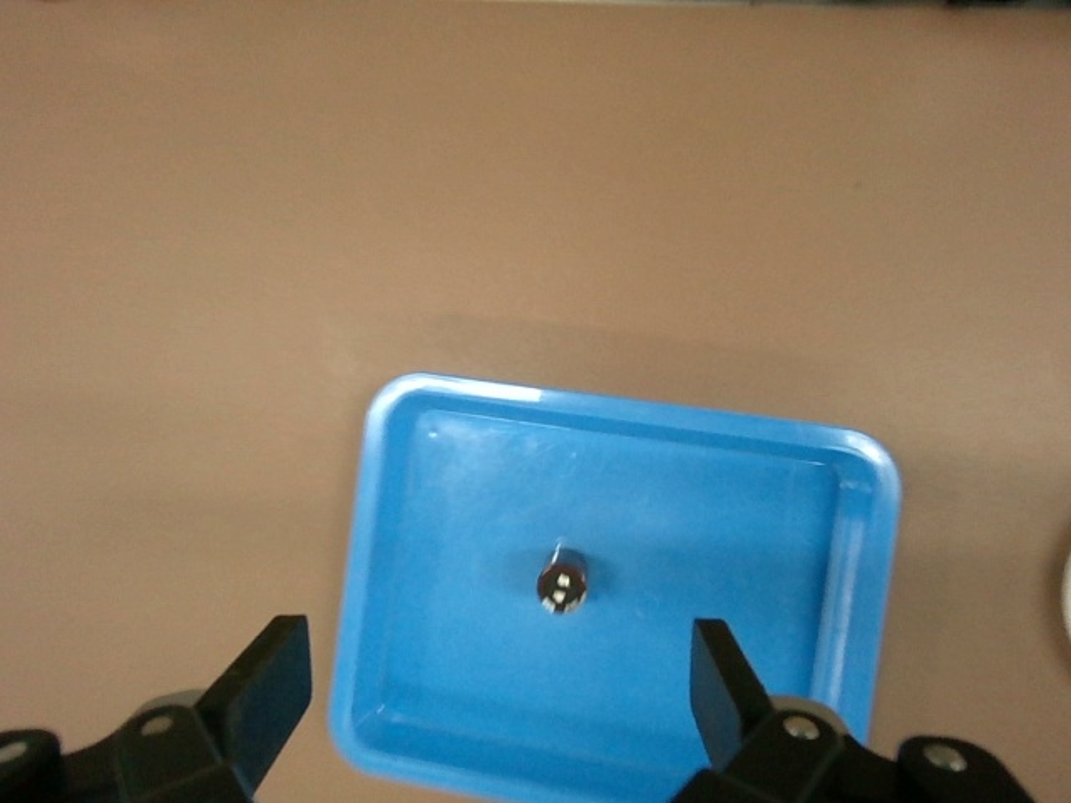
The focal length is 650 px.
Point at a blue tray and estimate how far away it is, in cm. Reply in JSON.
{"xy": [434, 502], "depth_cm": 44.4}
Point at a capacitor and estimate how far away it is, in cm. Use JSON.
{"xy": [563, 586], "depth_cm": 39.0}
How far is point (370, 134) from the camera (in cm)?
44.8
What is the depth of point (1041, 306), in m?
0.41
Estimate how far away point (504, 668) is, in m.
0.44
